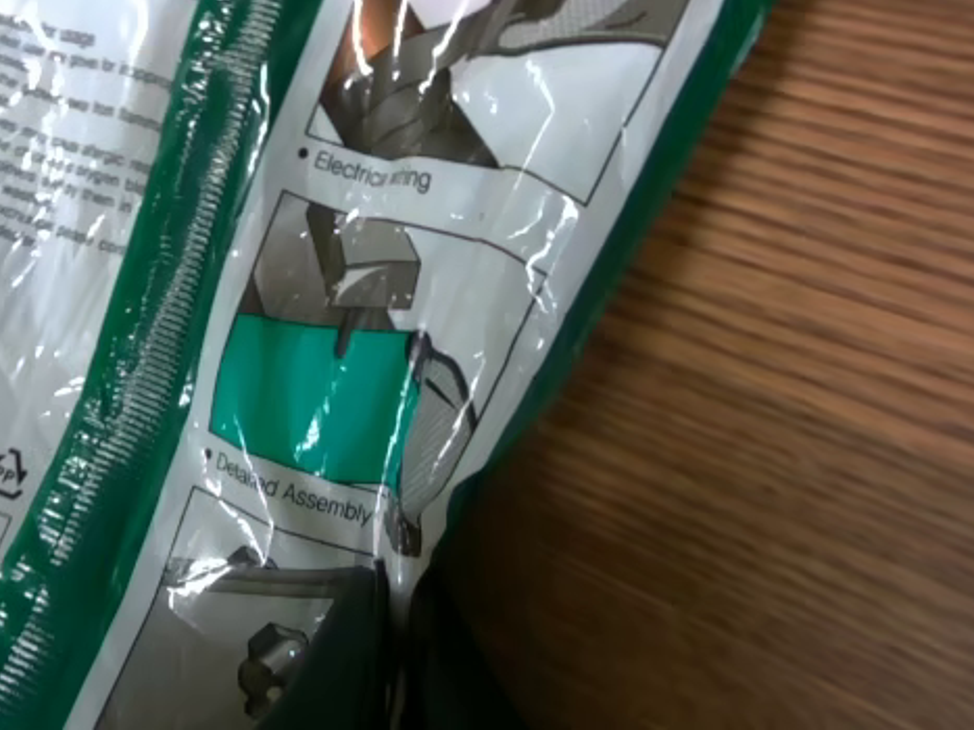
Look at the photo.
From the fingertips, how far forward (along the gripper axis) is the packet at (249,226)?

Approx. 0.021 meters.

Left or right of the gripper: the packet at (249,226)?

It's left for the packet at (249,226).

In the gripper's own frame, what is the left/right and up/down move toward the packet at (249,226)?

It's 0.021 meters left and 0.048 meters up in the gripper's frame.

